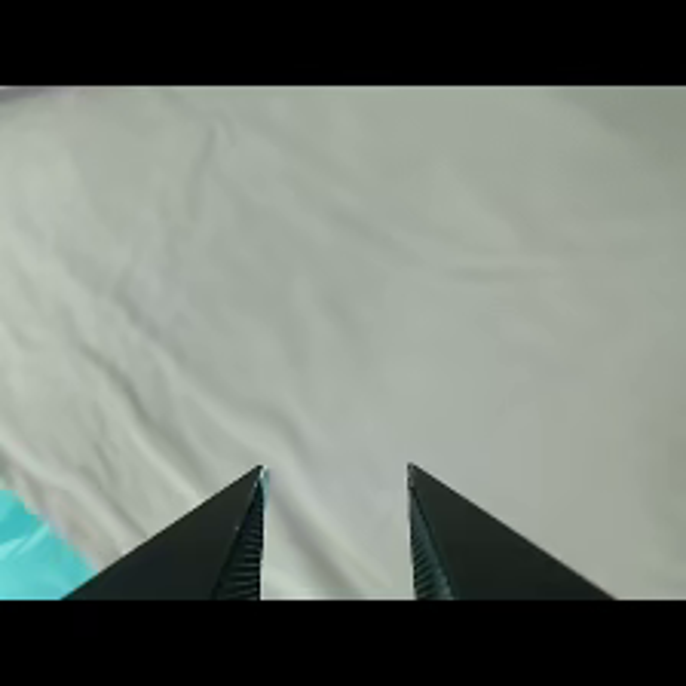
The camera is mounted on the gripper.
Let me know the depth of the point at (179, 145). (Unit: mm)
340 millimetres

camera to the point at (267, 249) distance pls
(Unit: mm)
327 millimetres

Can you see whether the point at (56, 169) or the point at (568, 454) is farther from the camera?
the point at (56, 169)

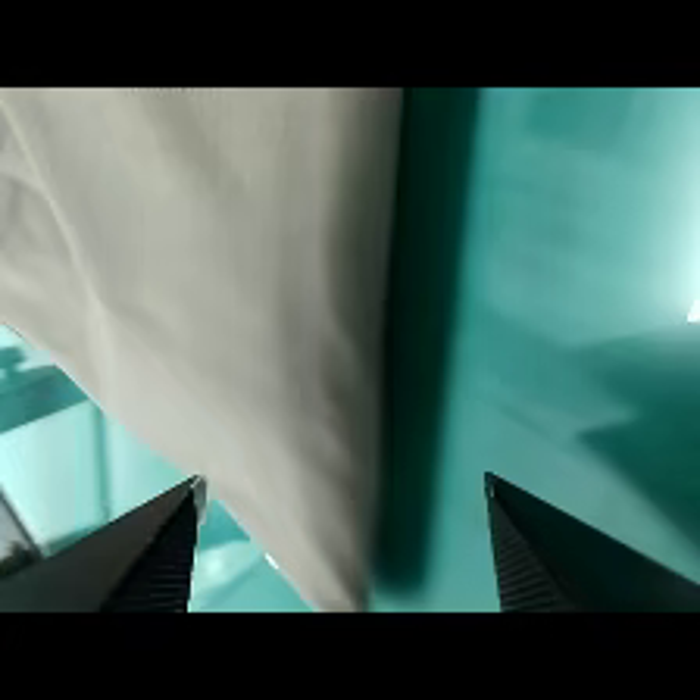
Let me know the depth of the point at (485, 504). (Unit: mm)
162 millimetres

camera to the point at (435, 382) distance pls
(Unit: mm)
164 millimetres

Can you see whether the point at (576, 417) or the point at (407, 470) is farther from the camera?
the point at (407, 470)

